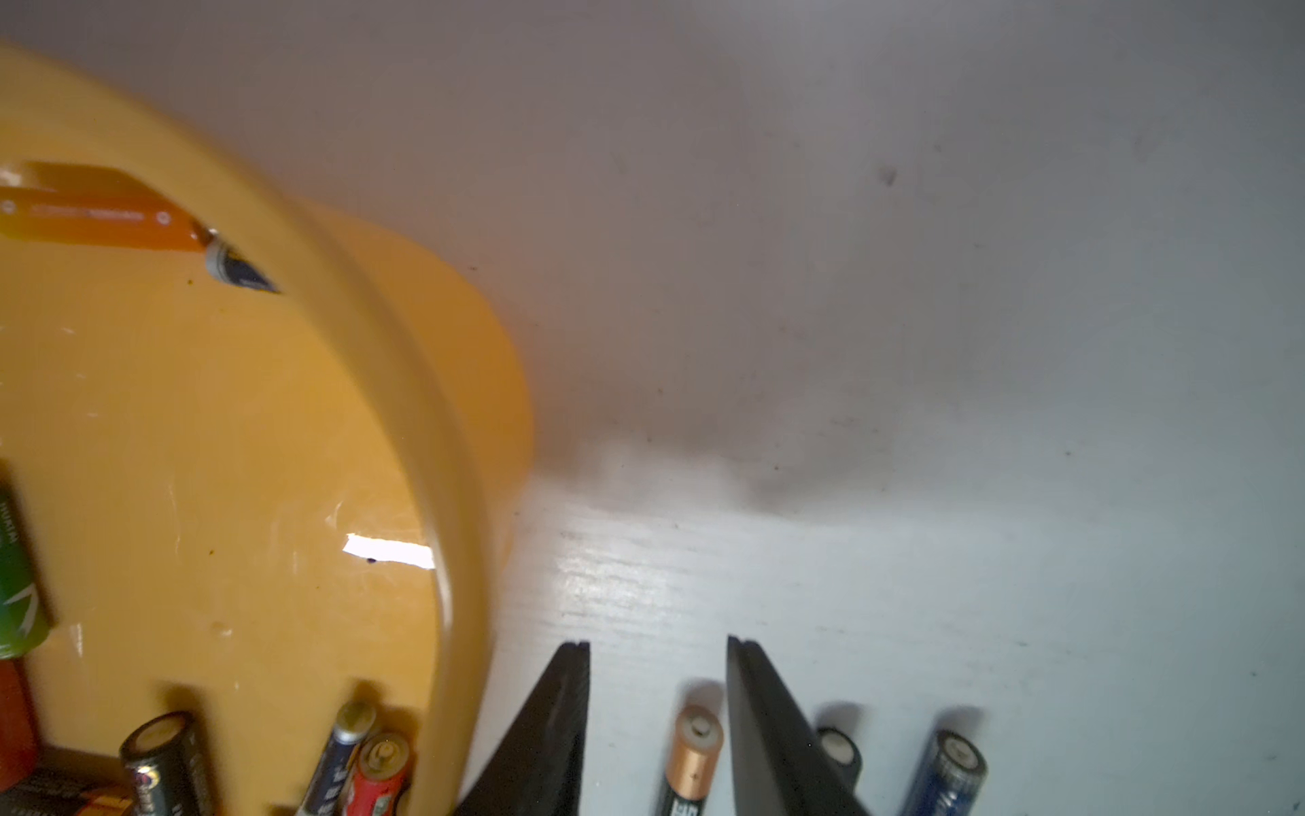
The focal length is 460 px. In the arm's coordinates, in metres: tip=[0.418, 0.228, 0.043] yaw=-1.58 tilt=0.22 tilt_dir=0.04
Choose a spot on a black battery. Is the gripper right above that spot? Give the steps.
Black battery: pixel (165, 760)
Going straight down, the gripper lands at: (654, 577)
Error right in the picture ≈ -0.132 m
Error up in the picture ≈ -0.046 m
Picture right, in the arm's axes = (cos(yaw), sin(yaw)) = (cos(-1.58), sin(-1.58)) = (-0.009, -1.000)
Picture up, in the arm's axes = (-sin(yaw), cos(yaw)) = (1.000, -0.009)
Move = error right × picture right + error up × picture up = -0.132 × (-0.009, -1.000) + (-0.046) × (1.000, -0.009) = (-0.045, 0.132) m
Goal = tip + move = (0.418, 0.228) + (-0.045, 0.132) = (0.373, 0.360) m
Distance to move = √((-0.045)² + 0.132²) = 0.139 m
Lined up (within 0.02 m)? 0.139 ≥ 0.02, so no
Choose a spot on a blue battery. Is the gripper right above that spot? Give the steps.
Blue battery: pixel (953, 769)
Going straight down, the gripper lands at: (654, 577)
Error right in the picture ≈ 0.084 m
Error up in the picture ≈ -0.050 m
Picture right, in the arm's axes = (cos(yaw), sin(yaw)) = (cos(-1.58), sin(-1.58)) = (-0.009, -1.000)
Picture up, in the arm's axes = (-sin(yaw), cos(yaw)) = (1.000, -0.009)
Move = error right × picture right + error up × picture up = 0.084 × (-0.009, -1.000) + (-0.050) × (1.000, -0.009) = (-0.051, -0.084) m
Goal = tip + move = (0.418, 0.228) + (-0.051, -0.084) = (0.367, 0.144) m
Distance to move = √((-0.051)² + (-0.084)²) = 0.098 m
Lined up (within 0.02 m)? 0.098 ≥ 0.02, so no
